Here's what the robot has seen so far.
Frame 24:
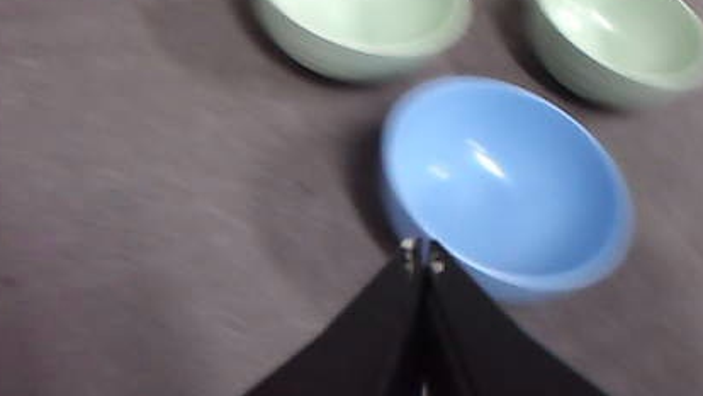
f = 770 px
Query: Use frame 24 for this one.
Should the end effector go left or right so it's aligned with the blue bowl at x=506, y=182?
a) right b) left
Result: a)
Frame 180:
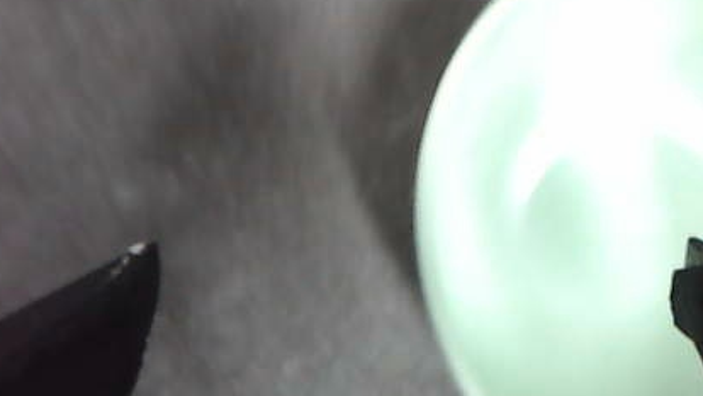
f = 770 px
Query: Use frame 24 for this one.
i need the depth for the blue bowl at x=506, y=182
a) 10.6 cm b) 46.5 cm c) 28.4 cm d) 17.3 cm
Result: b)
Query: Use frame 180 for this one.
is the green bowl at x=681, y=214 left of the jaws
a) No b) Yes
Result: a)
